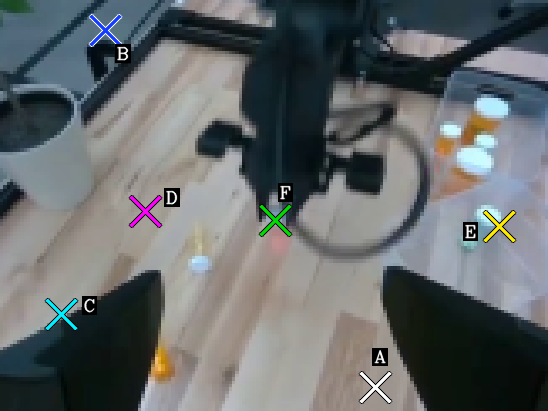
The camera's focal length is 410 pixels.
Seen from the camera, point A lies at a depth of 44.8 cm.
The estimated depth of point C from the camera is 47.6 cm.
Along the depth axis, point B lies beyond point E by 179.9 cm.
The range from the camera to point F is 46.6 cm.
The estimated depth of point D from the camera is 57.3 cm.
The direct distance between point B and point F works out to 242.5 cm.
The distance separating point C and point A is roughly 38.0 cm.
